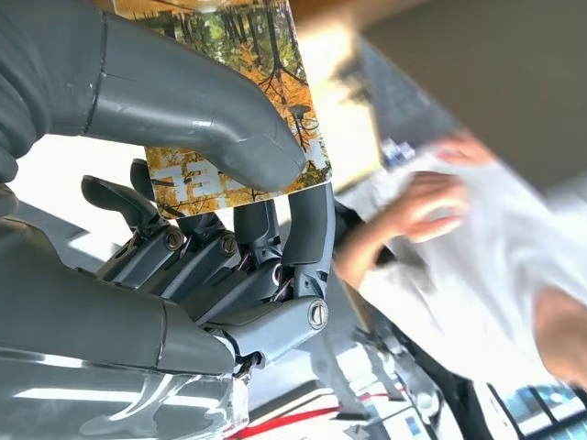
Prompt: Find the depth of pixel [407, 350].
Response: approx. 186.3cm

Prompt: Please tell me whether pixel [117, 170] or pixel [384, 348] is farther from the camera.
Response: pixel [384, 348]

Prompt: How far is pixel [75, 191] from where the picture was taken?
Response: approx. 38.5cm

Prompt: Give an estimate of the distance between pixel [117, 170] and pixel [384, 348].
Response: approx. 174.4cm

Prompt: Between pixel [407, 350] and pixel [75, 191], what's the distance?
Response: approx. 178.2cm

